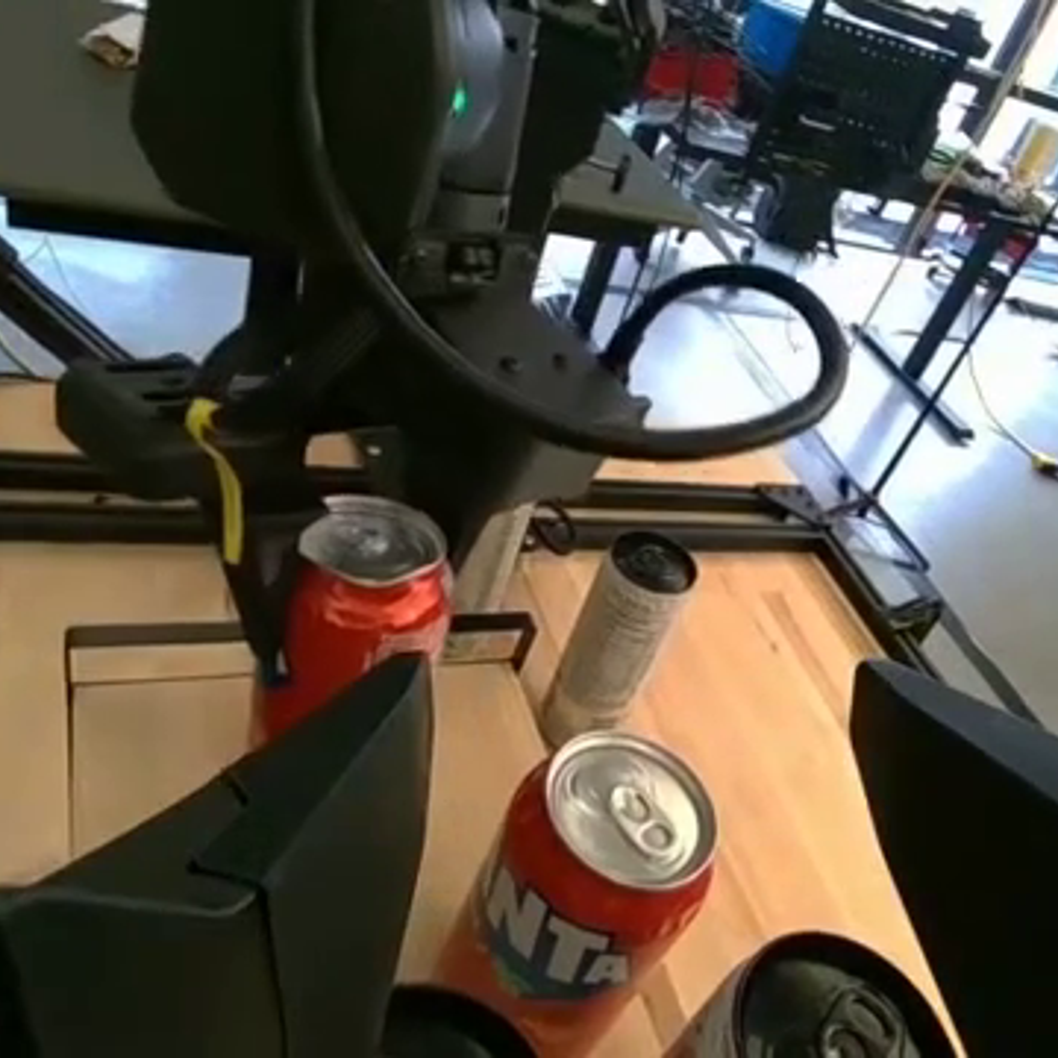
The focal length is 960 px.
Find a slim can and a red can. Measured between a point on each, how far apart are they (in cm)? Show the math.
Slim can: at (650, 571), depth ≈ 56.3 cm
Red can: at (598, 868), depth ≈ 26.3 cm
Difference across the image ≈ 7.8 cm
Depth difference = 56.3 − 26.3 = 30.0 cm
Total distance = √(difference across the image² + depth difference²) = √(7.8² + 30.0²) = 31.0 cm
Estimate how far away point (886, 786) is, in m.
0.097
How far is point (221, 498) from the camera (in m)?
0.254
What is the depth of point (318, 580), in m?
0.301
